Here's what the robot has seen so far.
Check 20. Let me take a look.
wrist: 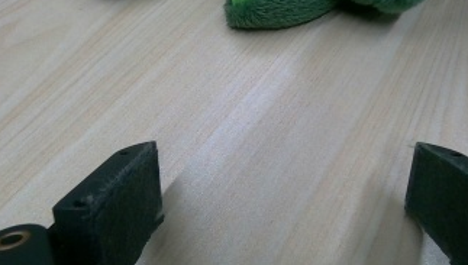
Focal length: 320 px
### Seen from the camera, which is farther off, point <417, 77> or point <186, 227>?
Point <417, 77>.

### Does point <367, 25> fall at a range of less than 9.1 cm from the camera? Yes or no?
No.

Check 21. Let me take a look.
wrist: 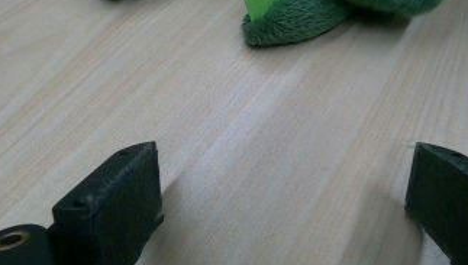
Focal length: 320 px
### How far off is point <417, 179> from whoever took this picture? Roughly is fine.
8 cm.

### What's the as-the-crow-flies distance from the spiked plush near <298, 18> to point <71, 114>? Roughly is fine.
10 cm.

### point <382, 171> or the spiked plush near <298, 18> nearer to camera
Point <382, 171>.

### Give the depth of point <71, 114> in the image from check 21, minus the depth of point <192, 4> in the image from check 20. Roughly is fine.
-3 cm.

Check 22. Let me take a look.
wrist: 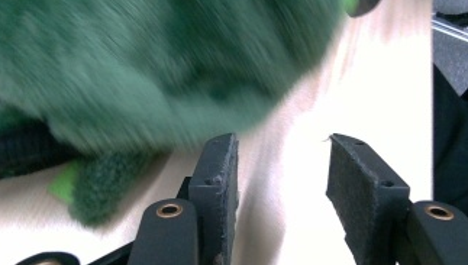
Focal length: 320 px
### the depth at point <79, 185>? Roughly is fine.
12 cm.

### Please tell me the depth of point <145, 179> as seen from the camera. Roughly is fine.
13 cm.

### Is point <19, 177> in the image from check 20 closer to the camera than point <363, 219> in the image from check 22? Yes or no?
No.

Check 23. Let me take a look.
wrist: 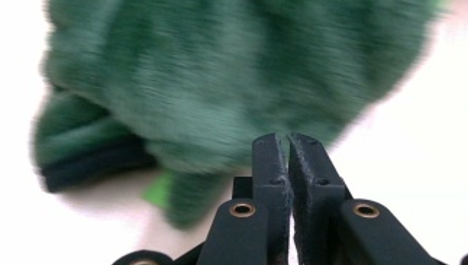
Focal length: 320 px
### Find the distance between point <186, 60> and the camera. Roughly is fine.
12 cm.

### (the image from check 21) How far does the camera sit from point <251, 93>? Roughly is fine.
12 cm.

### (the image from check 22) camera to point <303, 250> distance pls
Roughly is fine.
13 cm.

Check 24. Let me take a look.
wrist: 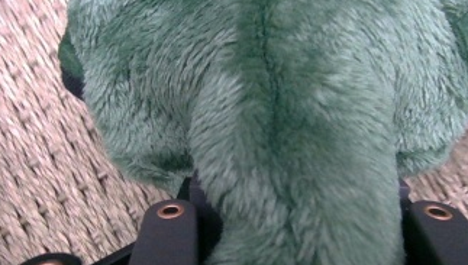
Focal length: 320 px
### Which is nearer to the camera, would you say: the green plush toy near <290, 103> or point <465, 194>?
The green plush toy near <290, 103>.

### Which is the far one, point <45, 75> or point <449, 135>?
Point <45, 75>.

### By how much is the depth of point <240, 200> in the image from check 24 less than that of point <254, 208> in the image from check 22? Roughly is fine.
6 cm.

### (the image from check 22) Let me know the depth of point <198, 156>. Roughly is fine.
14 cm.

